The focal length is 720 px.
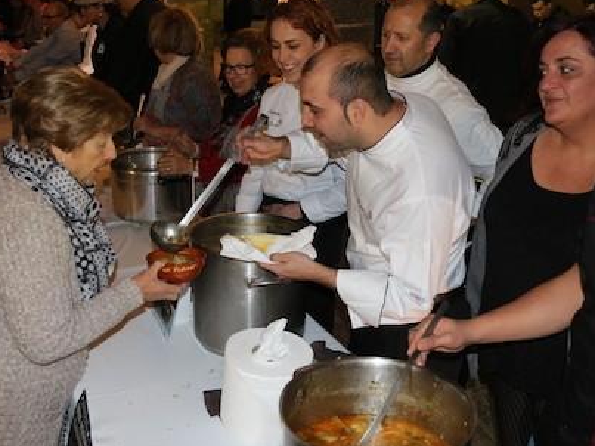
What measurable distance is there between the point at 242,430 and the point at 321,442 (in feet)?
0.77

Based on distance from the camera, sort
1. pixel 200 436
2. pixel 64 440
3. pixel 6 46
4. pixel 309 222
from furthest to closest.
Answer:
1. pixel 6 46
2. pixel 309 222
3. pixel 64 440
4. pixel 200 436

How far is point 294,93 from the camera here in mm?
2995

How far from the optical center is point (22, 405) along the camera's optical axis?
181 centimetres

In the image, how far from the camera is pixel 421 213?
1.90 metres

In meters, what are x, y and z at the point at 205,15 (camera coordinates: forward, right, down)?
(9.39, -1.20, -2.73)

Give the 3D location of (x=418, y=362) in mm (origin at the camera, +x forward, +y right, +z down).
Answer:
(1666, 280, 323)

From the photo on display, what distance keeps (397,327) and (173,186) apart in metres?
1.23

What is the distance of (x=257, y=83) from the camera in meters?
3.54

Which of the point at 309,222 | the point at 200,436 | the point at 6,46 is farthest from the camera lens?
the point at 6,46

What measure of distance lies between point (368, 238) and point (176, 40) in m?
2.31

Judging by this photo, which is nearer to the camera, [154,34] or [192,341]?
[192,341]

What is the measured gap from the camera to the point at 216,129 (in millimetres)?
3663

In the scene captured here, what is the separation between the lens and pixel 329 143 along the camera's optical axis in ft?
6.92

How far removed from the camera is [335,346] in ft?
6.82

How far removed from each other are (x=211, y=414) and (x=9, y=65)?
5453 mm

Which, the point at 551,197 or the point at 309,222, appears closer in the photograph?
the point at 551,197

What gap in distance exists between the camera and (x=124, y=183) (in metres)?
2.90

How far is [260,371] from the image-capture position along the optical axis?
1557 mm

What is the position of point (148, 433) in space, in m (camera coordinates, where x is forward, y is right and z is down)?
(1.71, -0.35, 0.50)

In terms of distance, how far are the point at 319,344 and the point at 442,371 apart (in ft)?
1.98

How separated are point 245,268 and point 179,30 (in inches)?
97.2

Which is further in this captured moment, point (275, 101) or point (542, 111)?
point (275, 101)
